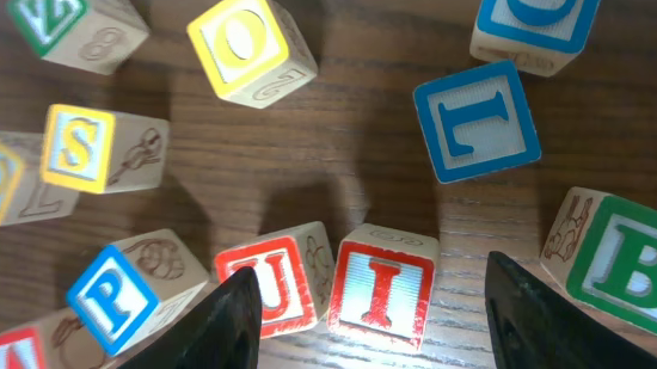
**Question:** Measuring the yellow-faced cube @ (105, 146)'s sideways offset from the gripper along the camera's right-to-left axis, is it positive or negative?
**Answer:** Positive

**Question:** If the photo is trimmed a little at a time from the top, which of the pale wooden cube @ (84, 29) or the yellow-faced cube @ (105, 146) gets cut off first?
**Answer:** The pale wooden cube

